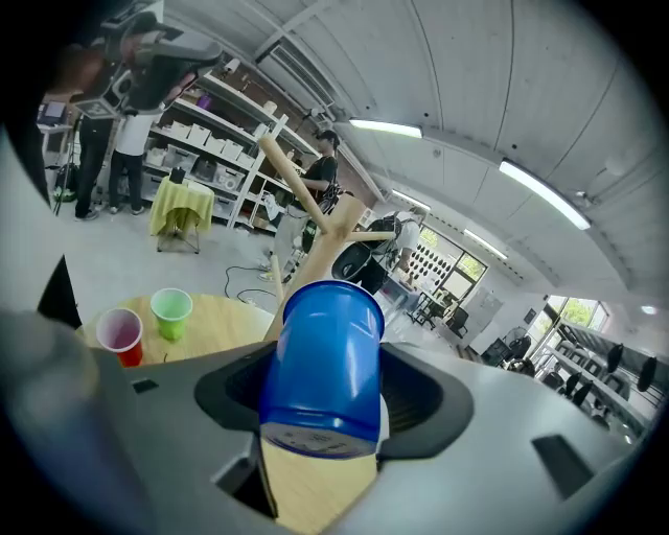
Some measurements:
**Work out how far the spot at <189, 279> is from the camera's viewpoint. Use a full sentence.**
From the viewpoint of this photo, the spot at <189, 279> is 112.2 cm away.

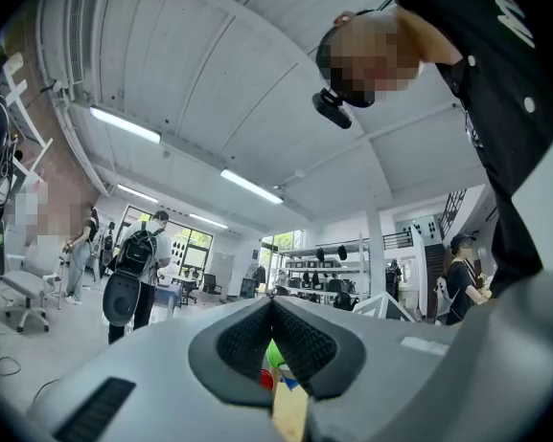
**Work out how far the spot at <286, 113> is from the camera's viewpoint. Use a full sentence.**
From the viewpoint of this photo, the spot at <286, 113> is 149.7 cm away.

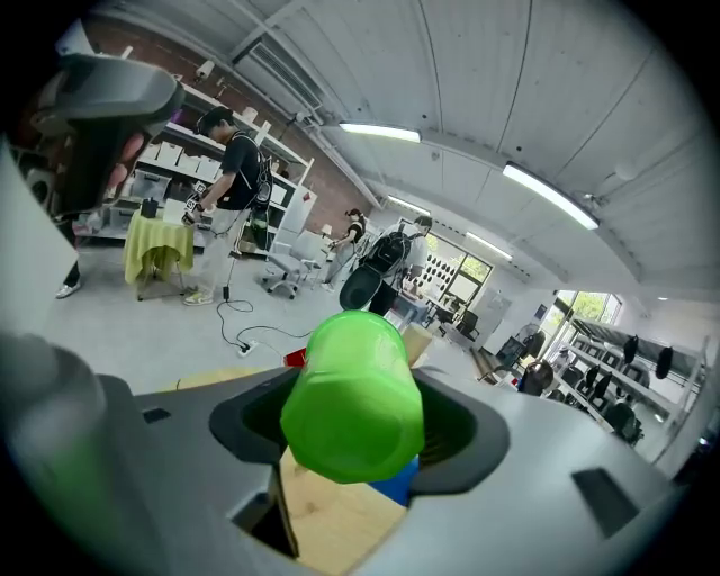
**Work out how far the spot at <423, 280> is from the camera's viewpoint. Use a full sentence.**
From the viewpoint of this photo, the spot at <423, 280> is 562.8 cm away.

